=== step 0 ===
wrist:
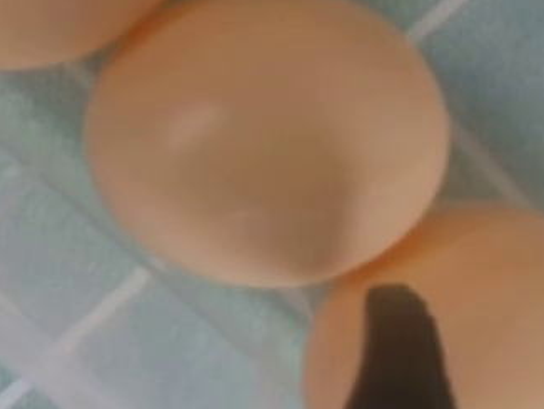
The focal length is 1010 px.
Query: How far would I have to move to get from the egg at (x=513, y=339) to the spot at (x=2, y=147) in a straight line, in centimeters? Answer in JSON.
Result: {"estimate_cm": 8.9}
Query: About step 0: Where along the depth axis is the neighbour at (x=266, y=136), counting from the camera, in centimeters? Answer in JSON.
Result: {"estimate_cm": 12.9}
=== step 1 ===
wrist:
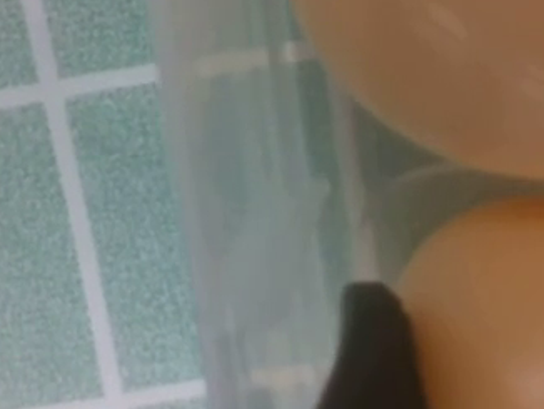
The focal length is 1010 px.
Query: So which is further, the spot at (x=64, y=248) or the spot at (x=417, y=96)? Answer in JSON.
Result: {"estimate": "spot at (x=64, y=248)"}
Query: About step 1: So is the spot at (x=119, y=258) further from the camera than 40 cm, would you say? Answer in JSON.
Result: {"estimate": false}
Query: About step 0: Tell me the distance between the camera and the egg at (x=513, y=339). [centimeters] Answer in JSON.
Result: {"estimate_cm": 13.8}
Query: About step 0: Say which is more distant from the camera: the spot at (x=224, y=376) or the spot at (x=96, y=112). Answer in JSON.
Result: {"estimate": "spot at (x=224, y=376)"}
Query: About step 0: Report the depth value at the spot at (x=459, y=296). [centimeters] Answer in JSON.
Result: {"estimate_cm": 14.0}
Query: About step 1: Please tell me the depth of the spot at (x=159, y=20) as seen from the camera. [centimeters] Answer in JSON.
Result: {"estimate_cm": 13.8}
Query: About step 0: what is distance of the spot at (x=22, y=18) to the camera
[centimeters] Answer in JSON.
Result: {"estimate_cm": 12.8}
